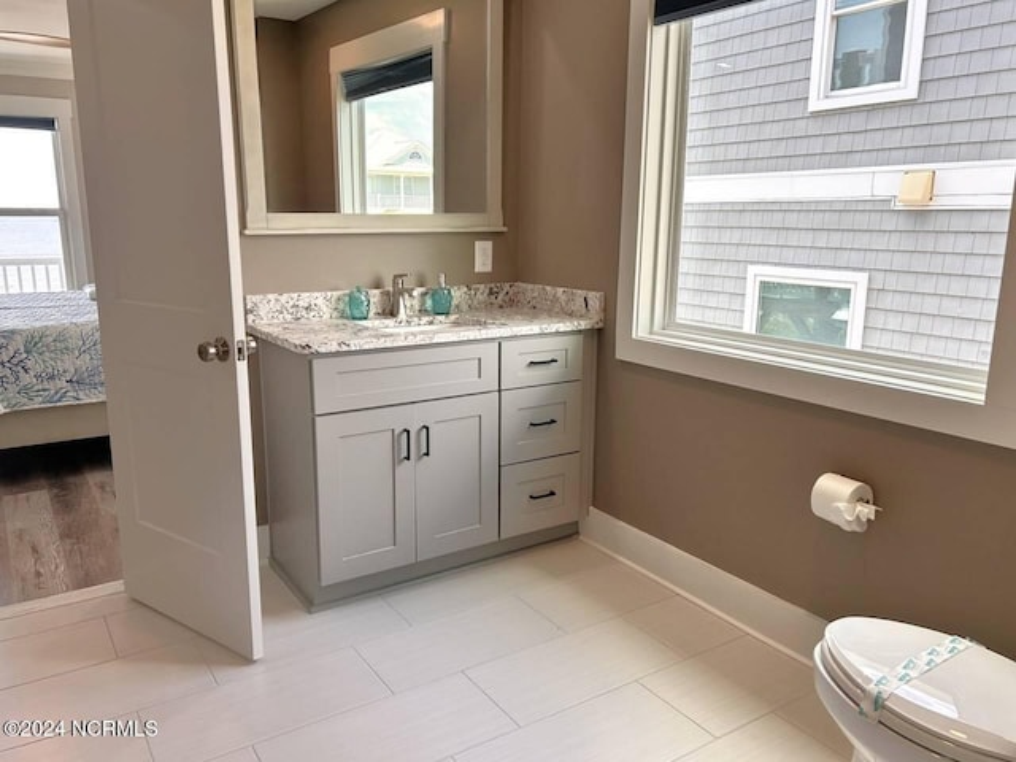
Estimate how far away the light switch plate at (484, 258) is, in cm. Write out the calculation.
Edges: (483, 240), (483, 273)
Actual size ≈ 13.4 cm
Apparent size = 273 − 240 = 33 px
Focal length ≈ 760 px
Depth = focal length × actual size / apparent size = 760 × 13.4 / 33 = 308.6 cm
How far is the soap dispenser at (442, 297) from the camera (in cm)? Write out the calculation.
Edges: (441, 273), (440, 315)
Actual size ≈ 16.2 cm
Apparent size = √((441 − 440)² + (315 − 273)²) = 42 px
Depth = focal length × actual size / apparent size = 760 × 16.2 / 42 = 293.1 cm
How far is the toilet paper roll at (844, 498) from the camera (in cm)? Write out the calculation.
Edges: (811, 488), (876, 516)
Actual size ≈ 18.3 cm
Apparent size = √((876 − 811)² + (516 − 488)²) = 71 px
Depth = focal length × actual size / apparent size = 760 × 18.3 / 71 = 195.9 cm
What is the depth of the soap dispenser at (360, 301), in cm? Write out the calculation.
Edges: (358, 286), (358, 320)
Actual size ≈ 12.4 cm
Apparent size = 320 − 286 = 34 px
Depth = focal length × actual size / apparent size = 760 × 12.4 / 34 = 277.2 cm
